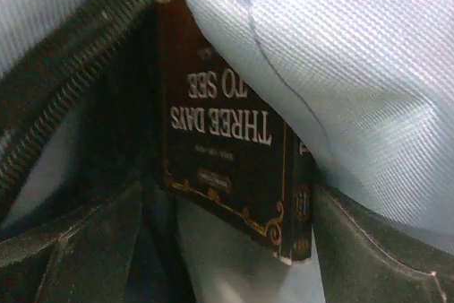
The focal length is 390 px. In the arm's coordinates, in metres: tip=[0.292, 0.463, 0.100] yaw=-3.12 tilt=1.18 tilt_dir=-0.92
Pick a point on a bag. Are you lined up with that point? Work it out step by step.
Bag: pixel (408, 108)
Where the gripper would land, going straight down: (224, 190)
Gap right in the image ≈ 0.076 m
Gap up in the image ≈ 0.027 m
Image right, in the arm's axes = (cos(yaw), sin(yaw)) = (cos(-3.12), sin(-3.12)) = (-1.000, -0.022)
Image up, in the arm's axes = (-sin(yaw), cos(yaw)) = (0.022, -1.000)
Move = gap right × image right + gap up × image up = 0.076 × (-1.000, -0.022) + 0.027 × (0.022, -1.000) = (-0.075, -0.029) m
Goal = tip + move = (0.292, 0.463) + (-0.075, -0.029) = (0.217, 0.434) m
Distance to move = √((-0.075)² + (-0.029)²) = 0.080 m
Lined up (within 0.02 m)? 0.080 ≥ 0.02, so no
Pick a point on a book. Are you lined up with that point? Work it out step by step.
Book: pixel (229, 143)
Where the gripper would land, going straight down: (224, 190)
Gap right in the image ≈ 0.011 m
Gap up in the image ≈ 0.018 m
Image right, in the arm's axes = (cos(yaw), sin(yaw)) = (cos(-3.12), sin(-3.12)) = (-1.000, -0.022)
Image up, in the arm's axes = (-sin(yaw), cos(yaw)) = (0.022, -1.000)
Move = gap right × image right + gap up × image up = 0.011 × (-1.000, -0.022) + 0.018 × (0.022, -1.000) = (-0.011, -0.018) m
Goal = tip + move = (0.292, 0.463) + (-0.011, -0.018) = (0.281, 0.445) m
Distance to move = √((-0.011)² + (-0.018)²) = 0.021 m
Lined up (within 0.02 m)? 0.021 ≥ 0.02, so no
